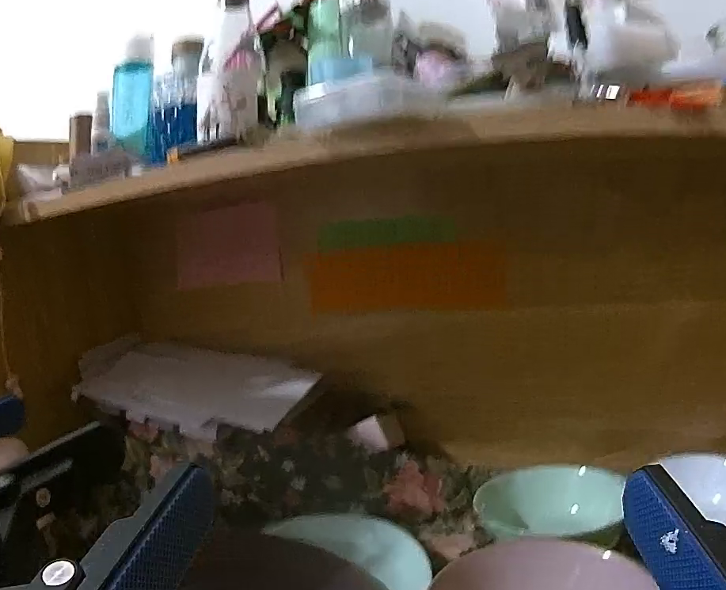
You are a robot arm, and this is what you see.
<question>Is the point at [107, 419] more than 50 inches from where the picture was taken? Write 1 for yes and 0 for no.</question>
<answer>0</answer>
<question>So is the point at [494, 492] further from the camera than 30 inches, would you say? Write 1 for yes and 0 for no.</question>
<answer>0</answer>
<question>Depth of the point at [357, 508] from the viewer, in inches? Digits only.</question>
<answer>16.7</answer>
